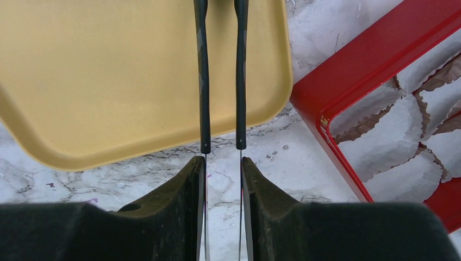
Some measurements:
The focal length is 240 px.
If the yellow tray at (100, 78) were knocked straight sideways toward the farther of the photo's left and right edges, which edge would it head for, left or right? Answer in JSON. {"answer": "right"}
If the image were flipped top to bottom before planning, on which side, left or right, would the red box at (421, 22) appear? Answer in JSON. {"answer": "right"}
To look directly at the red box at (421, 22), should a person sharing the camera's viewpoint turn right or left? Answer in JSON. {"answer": "right"}
